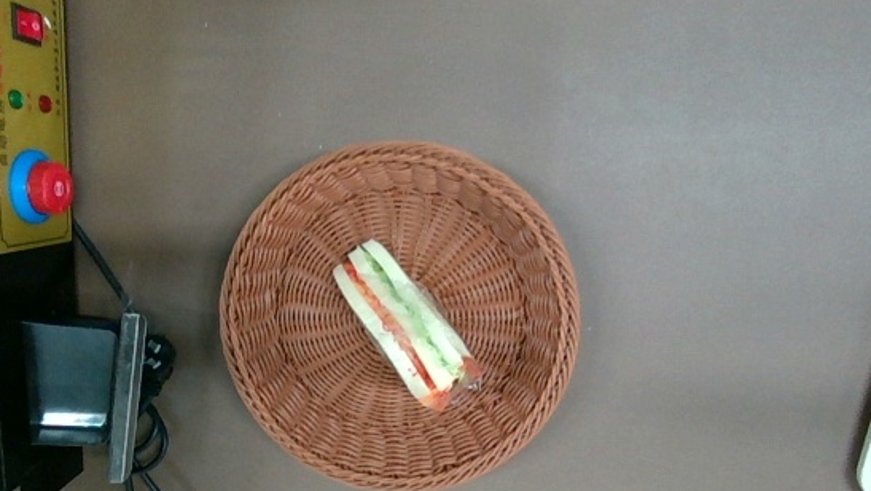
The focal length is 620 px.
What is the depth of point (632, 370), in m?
0.549
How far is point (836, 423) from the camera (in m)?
0.544
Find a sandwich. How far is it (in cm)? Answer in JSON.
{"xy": [406, 324], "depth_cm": 46.5}
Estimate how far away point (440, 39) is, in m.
0.502
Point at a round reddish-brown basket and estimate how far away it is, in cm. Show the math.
Position in the image: (269, 378)
Opposite edges: (220, 317), (580, 317)
Apparent size = 580 − 220 = 360 px
Physical size ≈ 29.2 cm
Distance = focal length × physical size ÷ apparent size = 620 × 29.2 ÷ 360 = 50.3 cm
